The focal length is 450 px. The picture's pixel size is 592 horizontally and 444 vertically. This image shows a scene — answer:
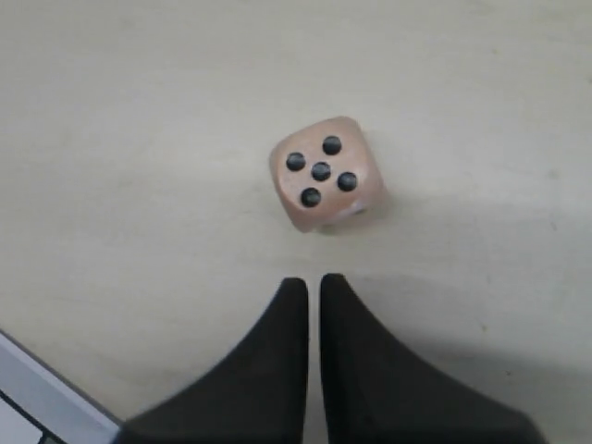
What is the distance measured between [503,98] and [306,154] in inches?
2.83

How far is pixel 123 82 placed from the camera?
0.175m

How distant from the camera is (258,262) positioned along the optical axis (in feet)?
0.532

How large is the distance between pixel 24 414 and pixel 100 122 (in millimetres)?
115

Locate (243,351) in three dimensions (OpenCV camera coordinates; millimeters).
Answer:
(-9, 26, 80)

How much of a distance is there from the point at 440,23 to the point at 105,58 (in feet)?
0.408

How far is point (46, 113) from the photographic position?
180 mm

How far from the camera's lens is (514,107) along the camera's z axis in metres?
0.151

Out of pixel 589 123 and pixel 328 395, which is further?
pixel 589 123

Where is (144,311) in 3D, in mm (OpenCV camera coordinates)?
(-55, 39, 168)

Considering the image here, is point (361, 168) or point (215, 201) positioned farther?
point (215, 201)

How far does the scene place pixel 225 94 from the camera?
168 millimetres

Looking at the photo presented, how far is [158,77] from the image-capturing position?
0.173 m

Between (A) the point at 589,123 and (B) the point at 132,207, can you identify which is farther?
(B) the point at 132,207

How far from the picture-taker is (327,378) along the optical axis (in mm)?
102

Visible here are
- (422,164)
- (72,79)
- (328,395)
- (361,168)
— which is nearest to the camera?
(328,395)

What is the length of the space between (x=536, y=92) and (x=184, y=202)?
0.413 ft

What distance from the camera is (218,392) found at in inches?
2.59

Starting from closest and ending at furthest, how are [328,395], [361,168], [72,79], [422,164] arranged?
[328,395]
[361,168]
[422,164]
[72,79]

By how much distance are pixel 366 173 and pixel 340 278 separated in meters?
0.032

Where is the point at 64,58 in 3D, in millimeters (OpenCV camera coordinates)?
(-90, -57, 180)

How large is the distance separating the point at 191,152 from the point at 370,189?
0.240ft

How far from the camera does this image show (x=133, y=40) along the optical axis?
17.6 centimetres
